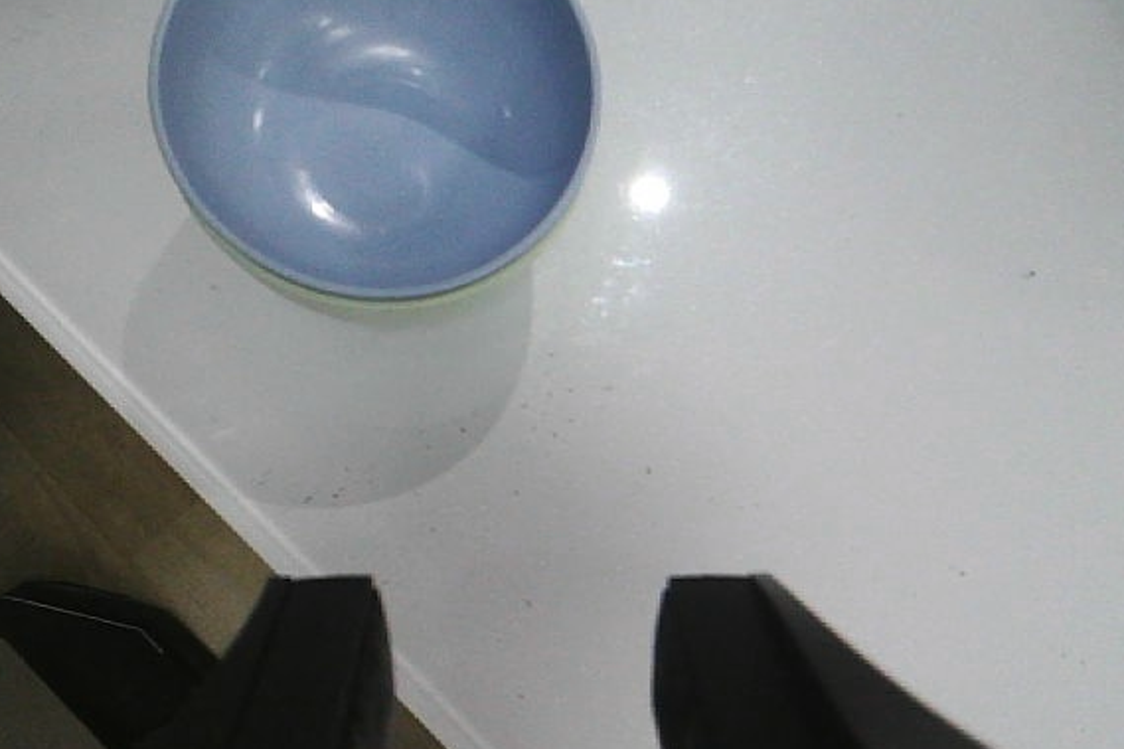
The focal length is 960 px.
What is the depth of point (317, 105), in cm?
33.1
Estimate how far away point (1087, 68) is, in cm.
38.2
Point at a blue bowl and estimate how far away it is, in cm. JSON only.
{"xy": [372, 103], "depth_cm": 33.9}
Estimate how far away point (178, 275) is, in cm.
34.1
